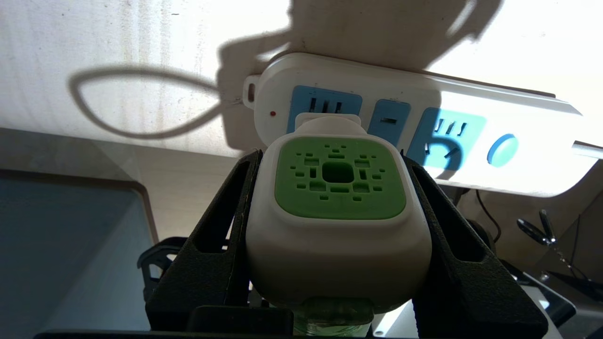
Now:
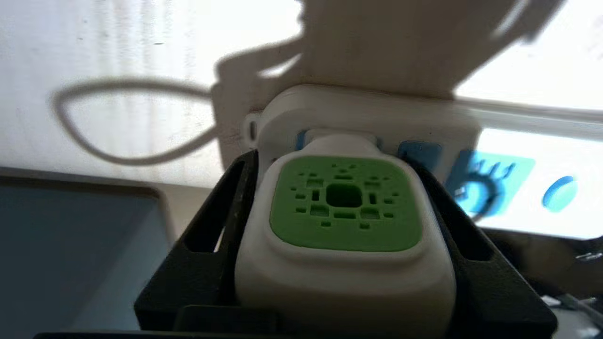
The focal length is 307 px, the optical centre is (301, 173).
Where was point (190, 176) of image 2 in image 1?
[192, 140]
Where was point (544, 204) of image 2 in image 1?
[489, 160]
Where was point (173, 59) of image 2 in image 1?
[187, 27]
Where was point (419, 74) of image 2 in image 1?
[391, 49]
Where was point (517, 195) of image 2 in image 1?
[470, 153]
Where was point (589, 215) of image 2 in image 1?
[525, 171]
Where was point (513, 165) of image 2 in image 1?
[465, 124]
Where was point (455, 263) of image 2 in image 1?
on the gripper
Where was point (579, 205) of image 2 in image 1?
[517, 161]
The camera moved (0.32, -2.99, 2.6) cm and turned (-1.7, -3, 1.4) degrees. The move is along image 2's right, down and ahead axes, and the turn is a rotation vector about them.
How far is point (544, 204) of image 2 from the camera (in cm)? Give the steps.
In image 1: (489, 160)
Lens distortion: small
With the camera's turn undone = (489, 160) rotated by (1.7, 3, -1.4) degrees = (512, 145)
Disparity in y = 145 - 204 = -59 px
Pixels from centre = 145 - 173 = -28 px
Depth = (focal length * move down - pixels from centre * move ahead) / disparity = (307 * (-2.99) - (-28) * 2.6) / (-59) = (-917.93 - (-72.8)) / (-59) = -845.13 / (-59) = 14.3 cm
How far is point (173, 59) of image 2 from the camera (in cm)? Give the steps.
In image 1: (187, 27)
Lens distortion: small
With the camera's turn undone = (187, 27) rotated by (1.7, 3, -1.4) degrees = (200, 21)
Disparity in y = 21 - 59 = -38 px
Pixels from centre = 21 - 173 = -152 px
Depth = (focal length * move down - pixels from centre * move ahead) / disparity = (307 * (-2.99) - (-152) * 2.6) / (-38) = (-917.93 - (-395.2)) / (-38) = -522.73 / (-38) = 13.8 cm
